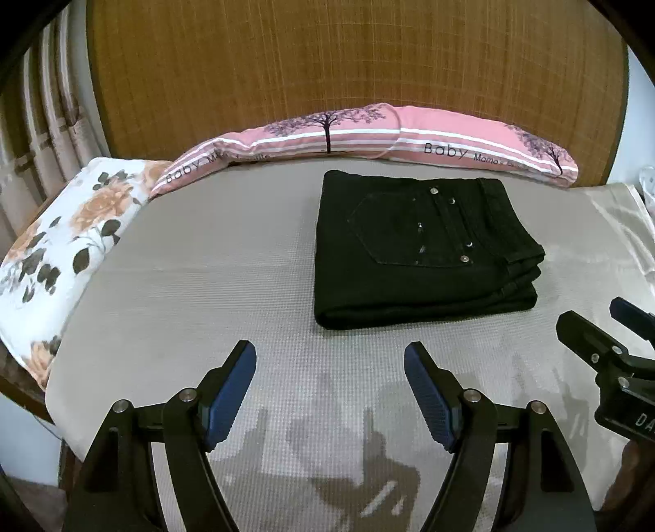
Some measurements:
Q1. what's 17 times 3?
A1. 51

Q2. How far is the pink striped pillow at x=450, y=143 from where the picture was taken? No need to be exact. Use a full sentence.
A2. Relative to the camera, the pink striped pillow at x=450, y=143 sits at a depth of 41 centimeters.

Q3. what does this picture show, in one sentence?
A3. Black gripper jaws in front of a folded dark garment on a light grey padded surface, with pink and floral fabric around the edges.

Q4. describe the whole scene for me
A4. A folded black garment with a pocket and metal studs lies on a pale grey textured surface, with a long pink striped fabric item behind it. A white floral fabric piece is on the left, and a curved brown woven-look panel stands at the back. Black gripper parts reach in from the bottom and right edges.

Q5. What's the distance from my viewpoint to the grey bed at x=204, y=286? No need to be exact. Use a full sentence.
A5. The camera is separated from the grey bed at x=204, y=286 by 28 centimeters.

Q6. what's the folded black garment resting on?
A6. a pale grey textured surface, like a bed

